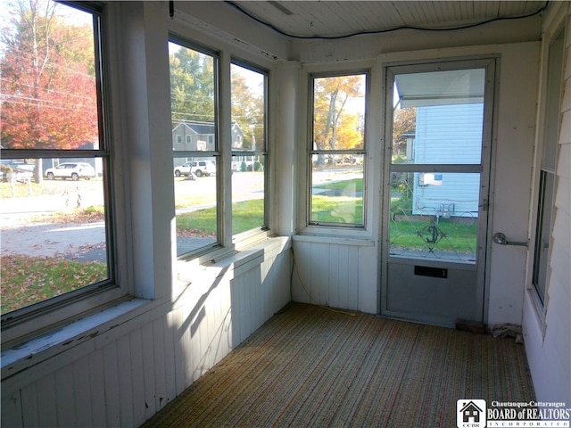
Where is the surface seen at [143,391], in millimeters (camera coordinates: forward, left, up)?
(2309, 784, -981)

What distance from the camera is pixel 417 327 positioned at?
365cm

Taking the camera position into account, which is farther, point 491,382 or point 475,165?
point 475,165

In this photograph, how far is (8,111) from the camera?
5.70 ft

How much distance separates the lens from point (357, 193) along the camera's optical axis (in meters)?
4.01

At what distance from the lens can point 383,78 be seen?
3.67 meters

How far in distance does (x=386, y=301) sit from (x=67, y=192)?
2880 millimetres

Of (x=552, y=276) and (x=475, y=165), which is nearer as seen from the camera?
(x=552, y=276)

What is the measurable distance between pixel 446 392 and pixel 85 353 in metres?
2.13

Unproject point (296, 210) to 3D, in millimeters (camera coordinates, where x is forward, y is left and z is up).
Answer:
(4199, -112, 31)

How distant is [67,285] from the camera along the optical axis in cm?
204

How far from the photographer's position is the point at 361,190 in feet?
13.1

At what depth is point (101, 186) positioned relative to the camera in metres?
2.20

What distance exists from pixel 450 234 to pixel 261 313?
1772mm

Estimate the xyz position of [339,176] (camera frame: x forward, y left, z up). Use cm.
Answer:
(405, -52, 36)

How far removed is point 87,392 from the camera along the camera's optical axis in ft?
6.42

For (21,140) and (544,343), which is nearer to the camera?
(21,140)

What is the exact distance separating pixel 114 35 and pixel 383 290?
297cm

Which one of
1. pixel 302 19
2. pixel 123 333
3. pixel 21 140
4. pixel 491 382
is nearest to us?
pixel 21 140

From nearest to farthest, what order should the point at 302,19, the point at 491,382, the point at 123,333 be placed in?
the point at 123,333 → the point at 491,382 → the point at 302,19

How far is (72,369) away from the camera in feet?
6.15

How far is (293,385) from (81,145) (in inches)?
76.0

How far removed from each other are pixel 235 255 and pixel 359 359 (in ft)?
4.00
